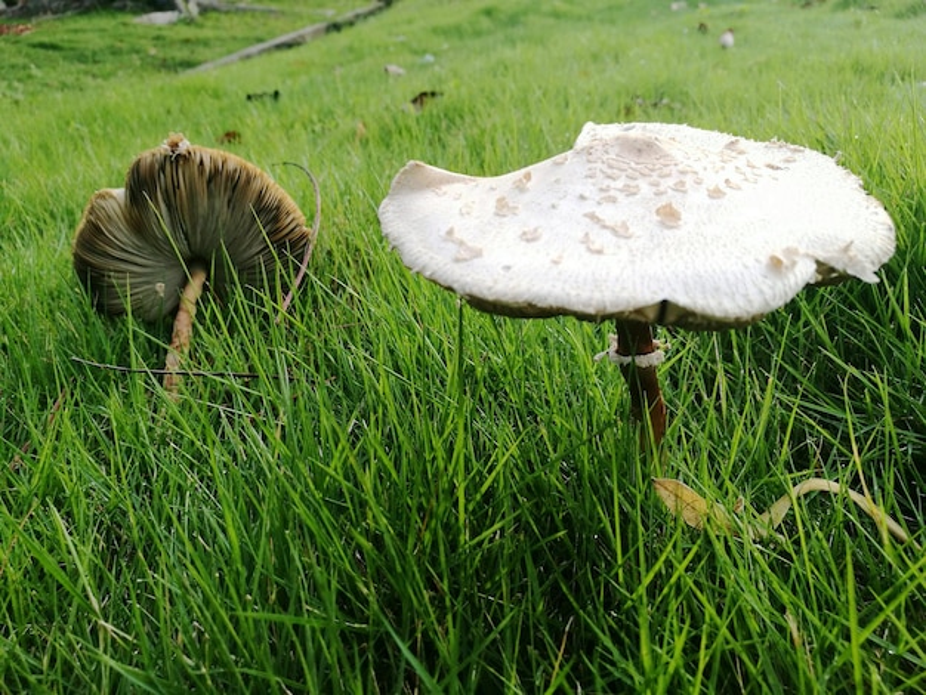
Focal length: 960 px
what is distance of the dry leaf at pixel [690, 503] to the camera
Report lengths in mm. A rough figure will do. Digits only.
362

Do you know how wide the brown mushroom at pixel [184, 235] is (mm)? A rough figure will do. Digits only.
134

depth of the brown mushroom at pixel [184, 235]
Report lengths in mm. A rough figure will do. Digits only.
558

